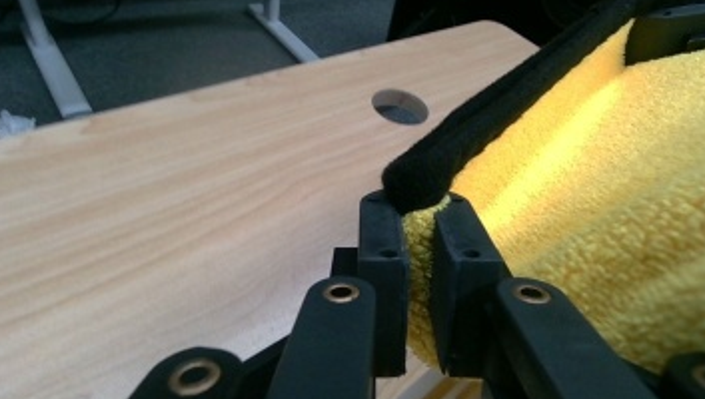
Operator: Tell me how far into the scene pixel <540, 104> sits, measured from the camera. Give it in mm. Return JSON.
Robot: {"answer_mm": 132}
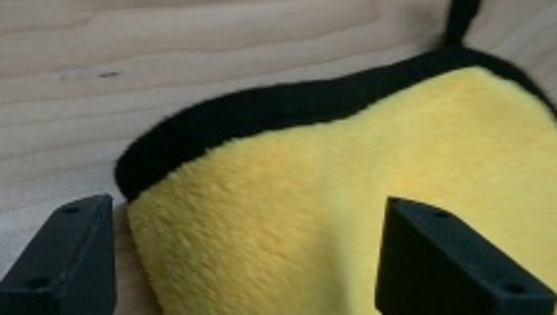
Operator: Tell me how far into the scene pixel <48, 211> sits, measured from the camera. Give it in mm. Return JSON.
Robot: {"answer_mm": 118}
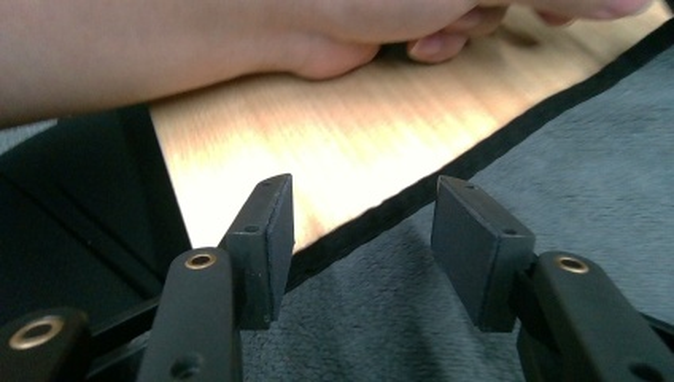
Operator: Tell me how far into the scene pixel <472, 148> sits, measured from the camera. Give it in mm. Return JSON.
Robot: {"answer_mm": 150}
